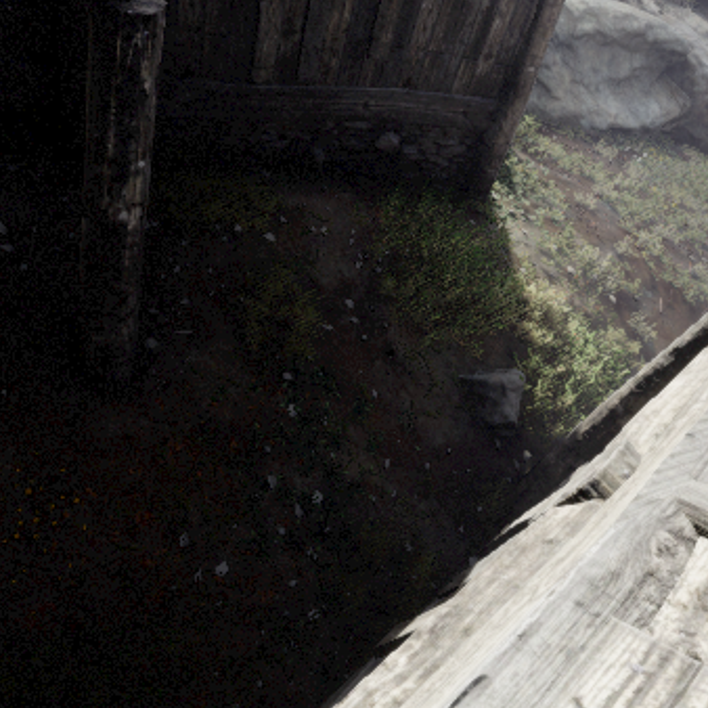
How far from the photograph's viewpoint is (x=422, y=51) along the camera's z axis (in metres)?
7.12

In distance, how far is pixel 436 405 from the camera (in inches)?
287

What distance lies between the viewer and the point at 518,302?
7.65 m

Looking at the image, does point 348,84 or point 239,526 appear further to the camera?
point 348,84

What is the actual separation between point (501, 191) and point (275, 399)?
4870mm

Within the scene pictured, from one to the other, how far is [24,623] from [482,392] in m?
4.71

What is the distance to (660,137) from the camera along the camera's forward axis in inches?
576

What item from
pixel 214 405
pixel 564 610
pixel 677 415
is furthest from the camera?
pixel 214 405

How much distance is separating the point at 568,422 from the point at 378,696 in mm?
6184

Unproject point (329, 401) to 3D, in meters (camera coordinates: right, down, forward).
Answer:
(-0.23, 0.46, 6.86)

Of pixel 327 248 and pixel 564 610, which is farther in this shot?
pixel 327 248

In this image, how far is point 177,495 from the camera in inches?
230

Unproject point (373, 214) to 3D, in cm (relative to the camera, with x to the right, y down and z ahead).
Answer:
(25, -166, 784)

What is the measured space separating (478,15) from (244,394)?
4.72m

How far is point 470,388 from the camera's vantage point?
295 inches

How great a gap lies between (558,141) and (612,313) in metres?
4.22

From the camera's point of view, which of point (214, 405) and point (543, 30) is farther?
point (543, 30)

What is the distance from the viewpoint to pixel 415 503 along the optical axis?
6.70 meters

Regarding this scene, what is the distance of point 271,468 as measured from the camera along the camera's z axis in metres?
6.33

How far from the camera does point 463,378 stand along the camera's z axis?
745cm

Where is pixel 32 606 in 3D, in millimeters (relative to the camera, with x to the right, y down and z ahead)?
(-2262, 1772, 5031)

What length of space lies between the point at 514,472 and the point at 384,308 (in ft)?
7.59

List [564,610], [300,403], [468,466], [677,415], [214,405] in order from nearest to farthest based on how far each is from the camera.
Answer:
[564,610], [677,415], [214,405], [300,403], [468,466]
